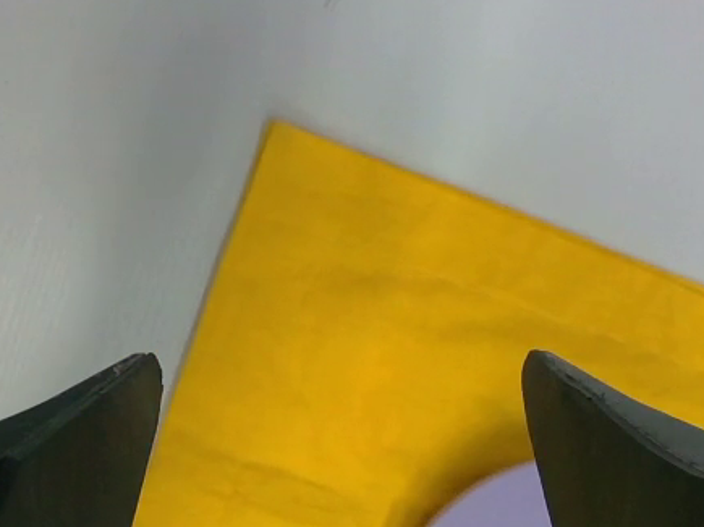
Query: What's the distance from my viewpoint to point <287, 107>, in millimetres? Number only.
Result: 307
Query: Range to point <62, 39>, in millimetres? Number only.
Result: 283
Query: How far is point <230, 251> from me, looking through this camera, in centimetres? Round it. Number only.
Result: 31
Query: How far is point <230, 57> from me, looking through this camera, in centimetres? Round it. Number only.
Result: 30
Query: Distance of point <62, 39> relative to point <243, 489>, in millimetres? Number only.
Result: 234
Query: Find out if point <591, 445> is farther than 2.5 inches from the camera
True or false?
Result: true
